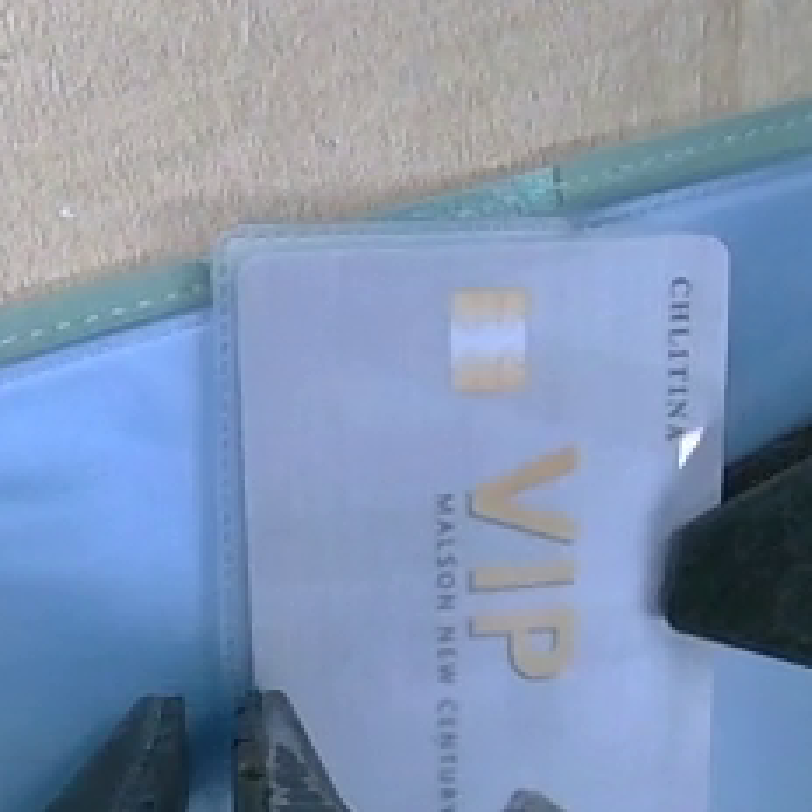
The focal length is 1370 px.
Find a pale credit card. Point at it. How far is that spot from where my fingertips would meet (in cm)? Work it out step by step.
Where the fingertips would meet: pixel (208, 724), depth ≈ 14.8 cm
Pale credit card: pixel (481, 414), depth ≈ 15.0 cm
Forward = object depth - fingertip depth = 15.0 - 14.8 = 0.2 cm
Right of the fingertips ≈ 3.0 cm
Down from the fingertips ≈ -3.4 cm
Distance = sqrt(forward^2 + right^2 + down^2) = sqrt(0.2^2 + 3.0^2 + (-3.4)^2) = 4.5 cm
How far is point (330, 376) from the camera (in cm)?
14.8
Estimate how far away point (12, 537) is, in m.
0.15
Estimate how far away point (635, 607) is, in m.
0.16
